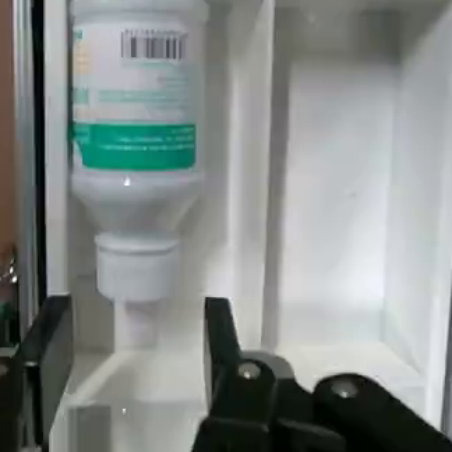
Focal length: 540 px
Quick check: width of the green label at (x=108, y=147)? Best guess: 0.014 m.
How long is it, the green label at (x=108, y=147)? I'd guess 0.036 m.
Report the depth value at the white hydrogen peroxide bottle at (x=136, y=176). Estimated at 0.166 m.
